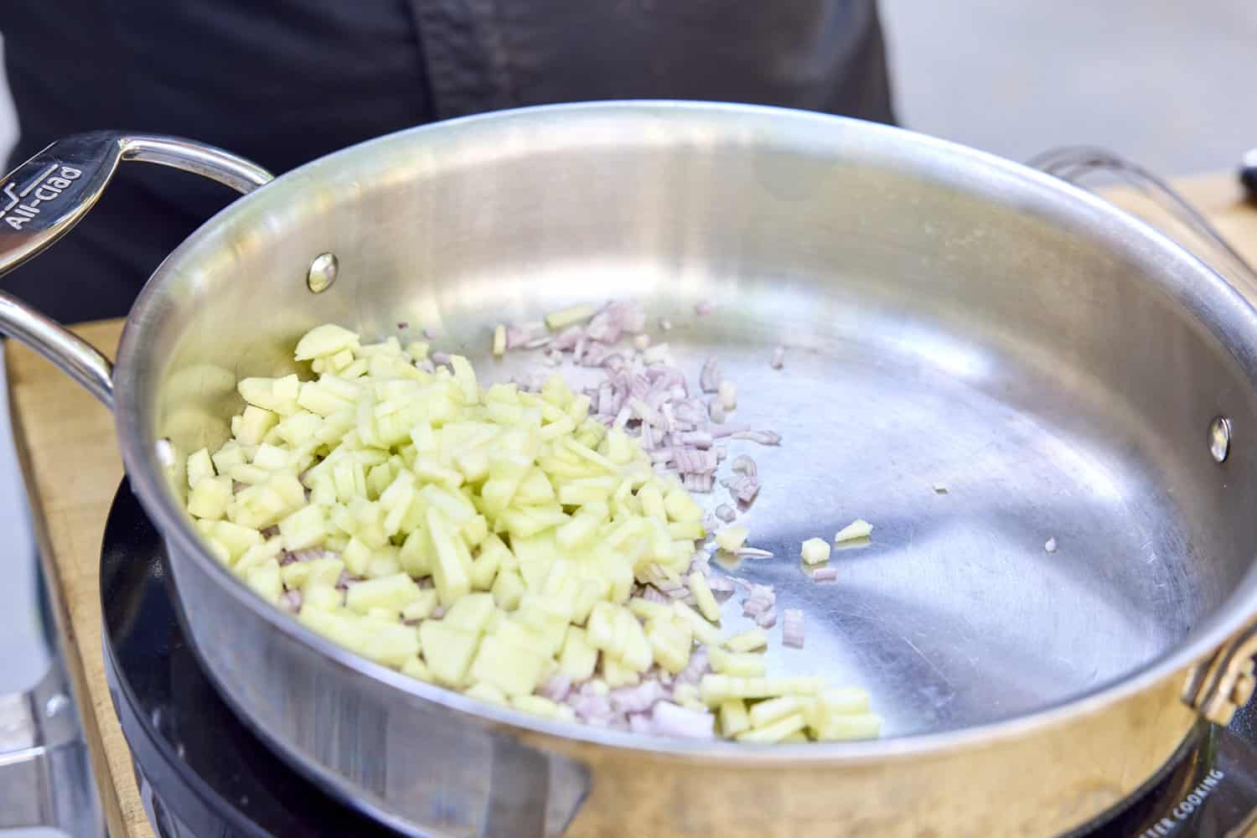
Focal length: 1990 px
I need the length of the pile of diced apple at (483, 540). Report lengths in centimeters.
18.0
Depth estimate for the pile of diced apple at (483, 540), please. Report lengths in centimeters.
50.5
